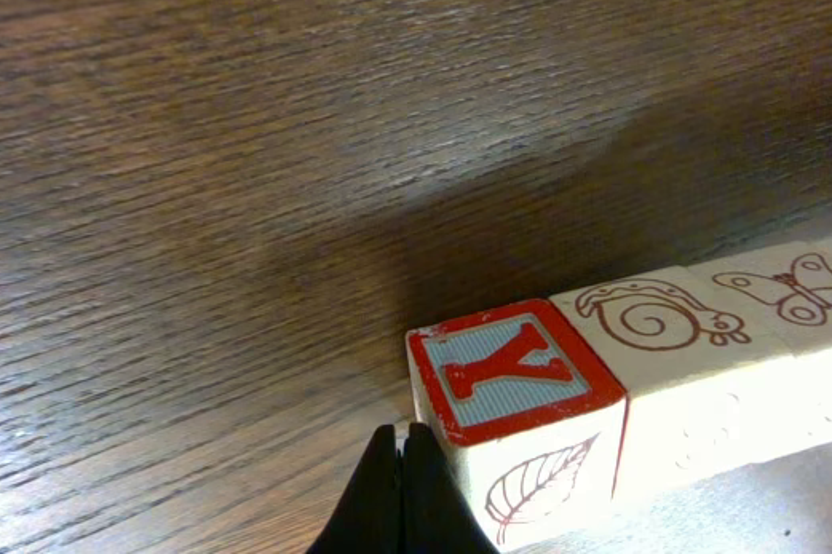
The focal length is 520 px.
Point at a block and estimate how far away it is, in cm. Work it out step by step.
Location: (519, 393)
Opposite edges: (442, 445), (623, 396)
Size in pixels = √((623 − 442)² + (445 − 396)²) = 188 px
Physical size ≈ 3.0 cm
Depth = focal length × physical size ÷ size in pixels = 520 × 3.0 ÷ 188 = 8.3 cm
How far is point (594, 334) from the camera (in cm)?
9.6
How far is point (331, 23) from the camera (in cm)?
7.2
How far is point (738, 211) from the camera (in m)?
0.124
